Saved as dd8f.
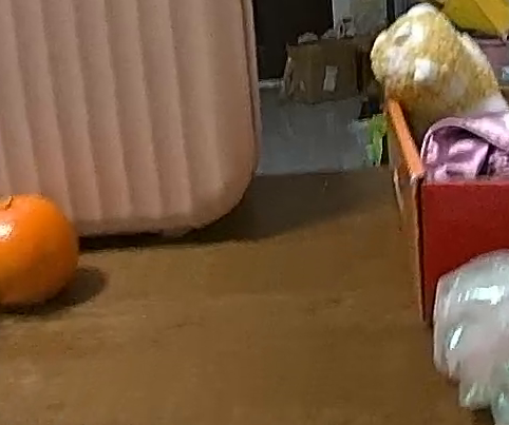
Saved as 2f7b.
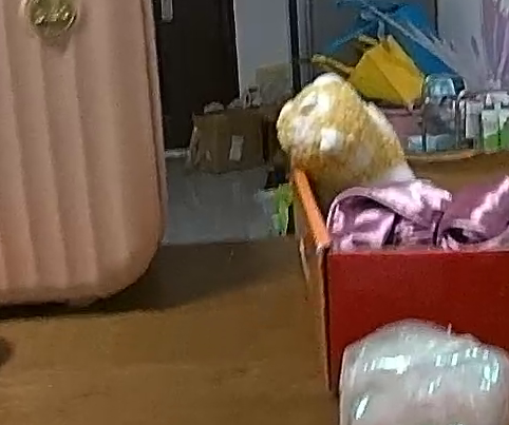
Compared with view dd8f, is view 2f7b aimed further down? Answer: No.
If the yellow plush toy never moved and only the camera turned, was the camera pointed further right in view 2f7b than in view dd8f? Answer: Yes.
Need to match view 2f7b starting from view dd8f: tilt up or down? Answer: Up.
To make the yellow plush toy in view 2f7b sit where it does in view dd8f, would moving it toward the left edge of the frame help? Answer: No.
